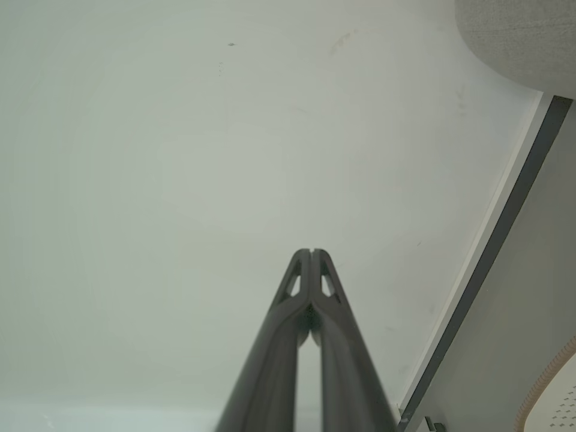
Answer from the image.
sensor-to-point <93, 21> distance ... 18.0 inches
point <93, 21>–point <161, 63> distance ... 4.1 inches
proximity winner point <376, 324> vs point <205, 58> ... point <205, 58>
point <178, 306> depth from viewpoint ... 27.7 inches
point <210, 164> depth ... 21.7 inches
